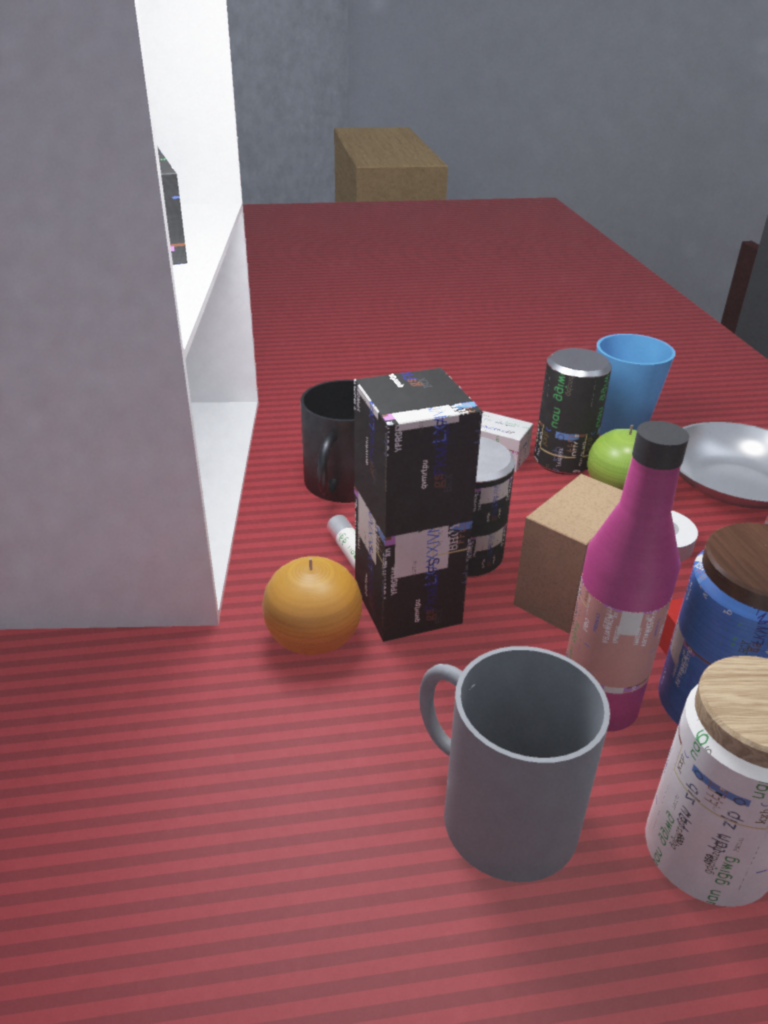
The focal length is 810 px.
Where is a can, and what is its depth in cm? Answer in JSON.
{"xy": [571, 409], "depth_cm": 83.3}
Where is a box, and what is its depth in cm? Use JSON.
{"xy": [561, 549], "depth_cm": 64.0}
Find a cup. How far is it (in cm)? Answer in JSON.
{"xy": [633, 379], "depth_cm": 88.9}
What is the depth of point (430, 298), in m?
1.32
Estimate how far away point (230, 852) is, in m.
0.51
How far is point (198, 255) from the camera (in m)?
0.72
